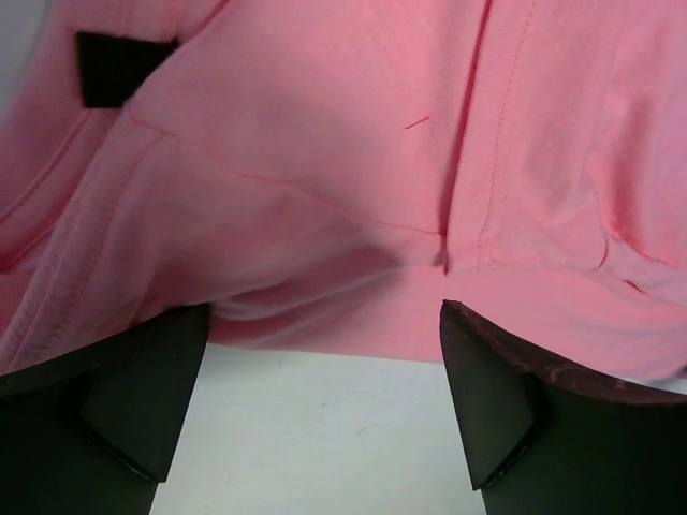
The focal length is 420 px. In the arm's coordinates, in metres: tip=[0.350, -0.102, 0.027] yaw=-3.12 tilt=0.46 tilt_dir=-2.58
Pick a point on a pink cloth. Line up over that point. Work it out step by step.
Pink cloth: pixel (333, 166)
Spot straight below the gripper: (313, 296)
Error right in the image ~ 0.010 m
Error up in the image ~ 0.047 m
Image right, in the arm's axes = (cos(yaw), sin(yaw)) = (cos(-3.12), sin(-3.12)) = (-1.000, -0.022)
Image up, in the arm's axes = (-sin(yaw), cos(yaw)) = (0.022, -1.000)
Move = error right * image right + error up * image up = 0.010 * (-1.000, -0.022) + 0.047 * (0.022, -1.000) = (-0.009, -0.047) m
New position = tip + move = (0.350, -0.102) + (-0.009, -0.047) = (0.341, -0.149) m
Distance to move = sqrt((-0.009)**2 + (-0.047)**2) = 0.048 m
Lined up to begin with (within 0.02 m)? 0.048 >= 0.02, so no
